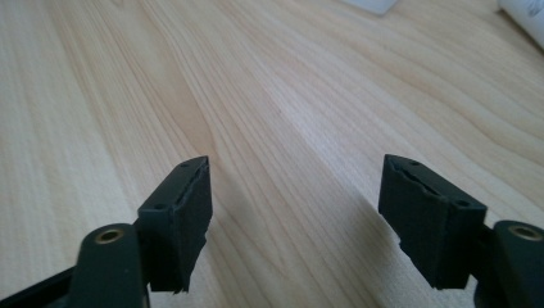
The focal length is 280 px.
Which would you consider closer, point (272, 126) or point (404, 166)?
point (404, 166)

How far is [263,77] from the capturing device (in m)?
0.144

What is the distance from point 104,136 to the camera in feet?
0.426

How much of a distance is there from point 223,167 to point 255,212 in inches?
0.96

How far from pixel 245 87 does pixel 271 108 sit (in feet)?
0.062

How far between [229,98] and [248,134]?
0.024 m

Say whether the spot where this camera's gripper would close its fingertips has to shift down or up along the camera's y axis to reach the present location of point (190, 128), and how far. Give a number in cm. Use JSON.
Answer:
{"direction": "up", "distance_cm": 1.8}

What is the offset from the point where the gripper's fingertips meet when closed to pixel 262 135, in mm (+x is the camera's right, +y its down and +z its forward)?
(-13, -15, 14)

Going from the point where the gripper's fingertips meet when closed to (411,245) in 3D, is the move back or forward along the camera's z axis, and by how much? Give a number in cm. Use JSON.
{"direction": "back", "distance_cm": 3.8}

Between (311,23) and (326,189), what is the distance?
0.105 metres

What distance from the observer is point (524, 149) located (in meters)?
0.118

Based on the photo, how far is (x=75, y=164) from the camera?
0.403 ft

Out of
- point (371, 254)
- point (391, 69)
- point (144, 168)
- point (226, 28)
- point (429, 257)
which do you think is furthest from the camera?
point (226, 28)

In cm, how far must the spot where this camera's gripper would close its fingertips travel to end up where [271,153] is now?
1.4

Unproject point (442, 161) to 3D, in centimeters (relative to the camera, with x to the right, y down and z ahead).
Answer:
(7.1, 0.3, 11.6)

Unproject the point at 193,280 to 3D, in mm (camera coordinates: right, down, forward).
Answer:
(-27, 44, 97)

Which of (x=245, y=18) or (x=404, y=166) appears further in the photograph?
(x=245, y=18)

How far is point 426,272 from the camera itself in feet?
0.225

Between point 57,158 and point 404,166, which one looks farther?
point 57,158

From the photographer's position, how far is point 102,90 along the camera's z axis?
0.475 feet

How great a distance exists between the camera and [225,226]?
106mm

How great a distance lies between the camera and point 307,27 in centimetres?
16.2

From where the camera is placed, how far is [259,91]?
0.458 feet

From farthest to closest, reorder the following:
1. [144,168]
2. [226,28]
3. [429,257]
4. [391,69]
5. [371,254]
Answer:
[226,28], [391,69], [144,168], [371,254], [429,257]

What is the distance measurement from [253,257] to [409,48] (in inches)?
5.32

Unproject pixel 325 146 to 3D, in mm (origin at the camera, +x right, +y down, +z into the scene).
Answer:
(23, -3, 122)

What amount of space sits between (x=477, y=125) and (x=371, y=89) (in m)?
0.049
